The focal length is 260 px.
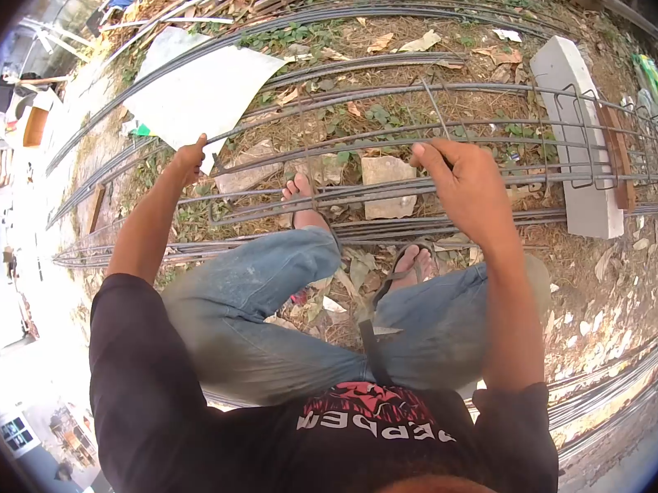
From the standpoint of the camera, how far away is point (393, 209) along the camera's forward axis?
0.64 meters

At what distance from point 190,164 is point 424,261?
59.5 cm

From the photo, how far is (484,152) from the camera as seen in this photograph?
0.690 ft

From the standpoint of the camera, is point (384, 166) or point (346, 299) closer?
point (384, 166)

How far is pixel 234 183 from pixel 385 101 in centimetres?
48.4

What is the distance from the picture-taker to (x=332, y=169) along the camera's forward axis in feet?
2.08

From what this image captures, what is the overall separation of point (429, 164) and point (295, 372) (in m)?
0.34

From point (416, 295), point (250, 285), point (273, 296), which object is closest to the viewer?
point (250, 285)

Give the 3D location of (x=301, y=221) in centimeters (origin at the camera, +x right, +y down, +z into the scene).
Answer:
(-7.0, -6.3, 63.9)

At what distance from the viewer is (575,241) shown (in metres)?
0.54

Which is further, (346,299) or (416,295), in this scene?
(346,299)

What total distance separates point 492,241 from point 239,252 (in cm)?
36.7

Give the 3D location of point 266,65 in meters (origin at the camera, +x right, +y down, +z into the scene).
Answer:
(-0.198, -0.548, 0.615)

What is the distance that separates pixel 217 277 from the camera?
332 mm

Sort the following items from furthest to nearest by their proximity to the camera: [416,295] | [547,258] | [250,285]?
[547,258] → [416,295] → [250,285]

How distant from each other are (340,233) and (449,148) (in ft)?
1.57

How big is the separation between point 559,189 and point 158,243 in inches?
39.93

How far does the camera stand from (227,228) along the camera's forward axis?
72.6cm

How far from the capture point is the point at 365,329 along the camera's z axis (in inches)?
16.99

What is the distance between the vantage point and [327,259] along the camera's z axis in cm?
57.5

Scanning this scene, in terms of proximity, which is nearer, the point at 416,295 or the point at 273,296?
the point at 273,296

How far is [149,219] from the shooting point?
266 millimetres

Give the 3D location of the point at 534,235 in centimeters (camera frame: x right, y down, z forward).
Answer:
(62.3, -3.1, 58.5)
